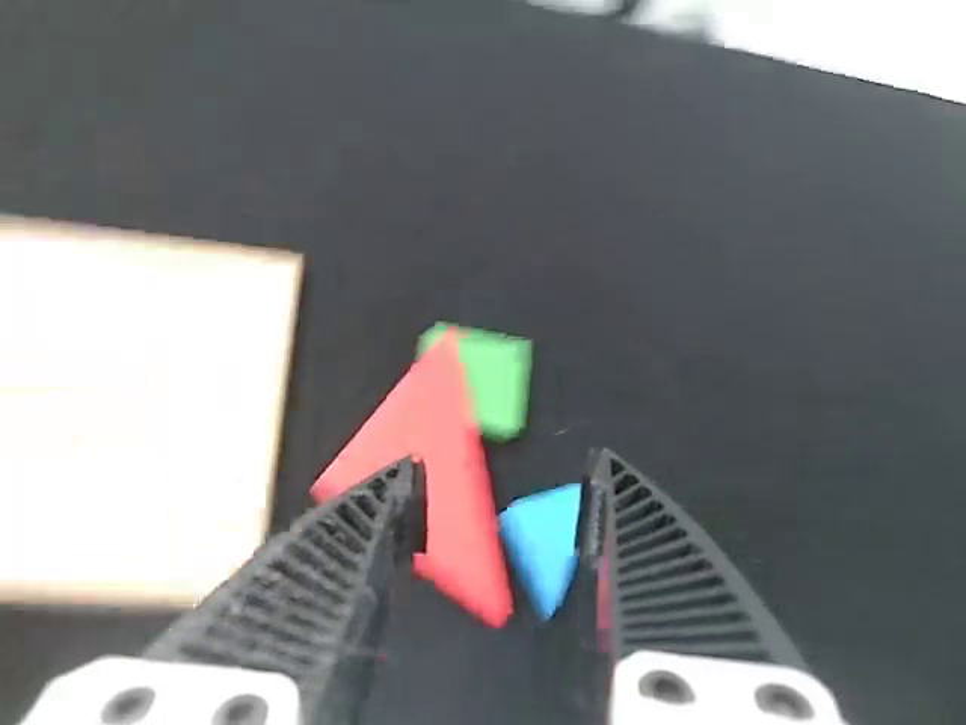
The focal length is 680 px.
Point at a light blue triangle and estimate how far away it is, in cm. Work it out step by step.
Pixel: (541, 544)
Opposite edges: (540, 491), (540, 620)
Size in pixels = 620 - 491 = 129 px
True size ≈ 3.6 cm
Depth = focal length · true size / size in pixels = 680 · 3.6 / 129 = 19.0 cm
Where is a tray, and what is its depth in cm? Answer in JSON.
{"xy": [136, 408], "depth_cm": 20.5}
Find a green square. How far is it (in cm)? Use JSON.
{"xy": [491, 378], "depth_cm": 21.8}
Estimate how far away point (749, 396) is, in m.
0.251
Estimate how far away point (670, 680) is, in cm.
7.7
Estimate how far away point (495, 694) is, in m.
0.185
